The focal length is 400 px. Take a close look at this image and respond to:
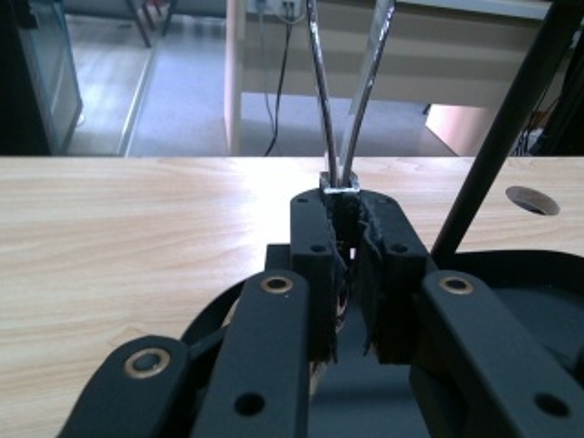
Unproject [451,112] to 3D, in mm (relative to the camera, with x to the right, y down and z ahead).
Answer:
(829, -554, 2031)

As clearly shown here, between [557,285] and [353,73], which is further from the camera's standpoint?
[353,73]

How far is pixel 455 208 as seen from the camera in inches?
7.78

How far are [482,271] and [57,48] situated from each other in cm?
161.7

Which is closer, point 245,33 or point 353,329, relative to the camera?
point 353,329

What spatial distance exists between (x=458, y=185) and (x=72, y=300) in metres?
0.33

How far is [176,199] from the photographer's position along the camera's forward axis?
0.31 metres

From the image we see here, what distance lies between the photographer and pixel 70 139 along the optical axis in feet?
5.01

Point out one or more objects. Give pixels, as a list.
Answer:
- metal carabiner-like clip [364,99]

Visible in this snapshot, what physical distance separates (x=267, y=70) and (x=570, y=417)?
1.42m

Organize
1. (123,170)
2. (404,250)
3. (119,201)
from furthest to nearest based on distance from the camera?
(123,170) > (119,201) > (404,250)

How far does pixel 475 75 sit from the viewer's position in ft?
4.90

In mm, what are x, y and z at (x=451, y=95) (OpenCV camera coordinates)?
(626, -483, 1532)

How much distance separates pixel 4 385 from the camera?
7.02 inches

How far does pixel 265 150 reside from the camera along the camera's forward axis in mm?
1705

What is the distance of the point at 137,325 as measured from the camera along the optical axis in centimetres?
21.2

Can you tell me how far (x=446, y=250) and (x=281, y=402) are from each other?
7.32 inches

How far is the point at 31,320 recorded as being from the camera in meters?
0.21
